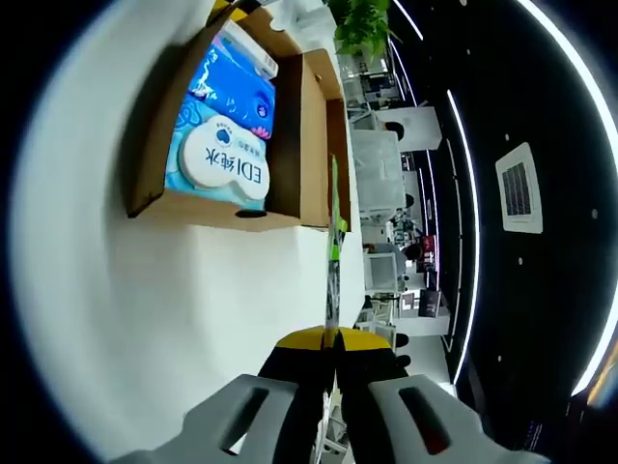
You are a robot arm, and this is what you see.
**Tell which is farther away: the surface at (379, 347) or the surface at (445, 233).**
surface at (445, 233)

**What's the camera's distance to the surface at (198, 243) (meters)? Just the number.**
0.19

**Estimate depth: the surface at (454, 346). I need it in meters. Just the number.**
3.67

**0.07 m — is the surface at (185, 225) closer than that to the camera?**
no

